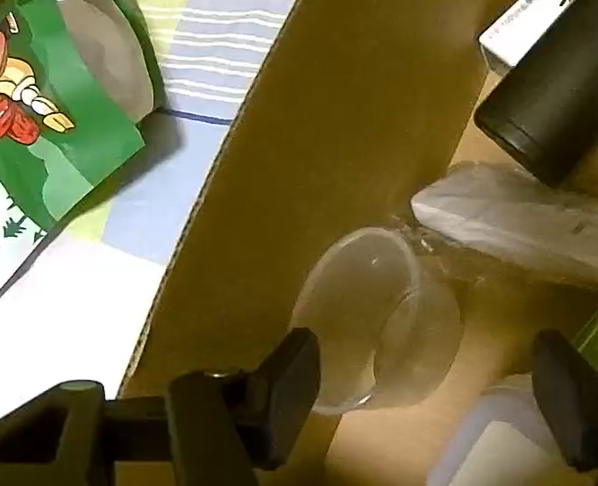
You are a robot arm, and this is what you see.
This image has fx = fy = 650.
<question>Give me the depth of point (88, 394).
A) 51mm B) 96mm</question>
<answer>B)</answer>
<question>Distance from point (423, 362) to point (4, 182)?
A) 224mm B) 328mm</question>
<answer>A)</answer>
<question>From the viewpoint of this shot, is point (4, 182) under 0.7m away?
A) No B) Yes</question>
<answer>B)</answer>
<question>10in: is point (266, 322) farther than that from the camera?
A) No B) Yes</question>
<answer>A)</answer>
